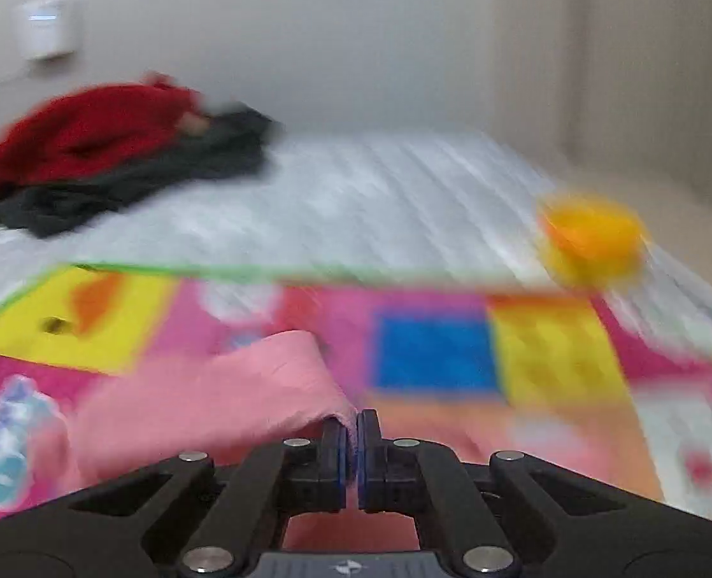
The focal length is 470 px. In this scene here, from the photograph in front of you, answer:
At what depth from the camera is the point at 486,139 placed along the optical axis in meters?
0.715

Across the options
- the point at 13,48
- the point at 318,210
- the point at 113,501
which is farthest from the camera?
the point at 13,48

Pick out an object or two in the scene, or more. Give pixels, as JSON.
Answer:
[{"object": "pink garment", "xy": [216, 406]}]

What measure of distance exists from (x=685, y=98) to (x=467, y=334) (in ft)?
4.577

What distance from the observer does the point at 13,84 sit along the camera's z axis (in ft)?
3.131

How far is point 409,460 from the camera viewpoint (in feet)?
0.315

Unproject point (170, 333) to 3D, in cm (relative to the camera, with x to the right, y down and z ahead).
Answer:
(-13.0, 3.1, 31.5)

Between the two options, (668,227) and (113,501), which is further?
(668,227)

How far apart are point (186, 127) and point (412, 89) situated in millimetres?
618

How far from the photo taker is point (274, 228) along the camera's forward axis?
438 millimetres

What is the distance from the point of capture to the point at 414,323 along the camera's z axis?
1.052 feet

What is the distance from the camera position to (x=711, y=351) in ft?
0.911

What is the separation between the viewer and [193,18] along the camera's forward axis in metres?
0.966

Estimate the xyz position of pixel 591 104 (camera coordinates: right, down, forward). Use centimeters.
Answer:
(66.0, -52.3, 114.6)

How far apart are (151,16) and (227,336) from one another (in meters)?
1.028

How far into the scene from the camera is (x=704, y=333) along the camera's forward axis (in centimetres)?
29.2

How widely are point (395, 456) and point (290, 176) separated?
20.52 inches

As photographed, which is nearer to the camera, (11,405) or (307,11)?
(11,405)
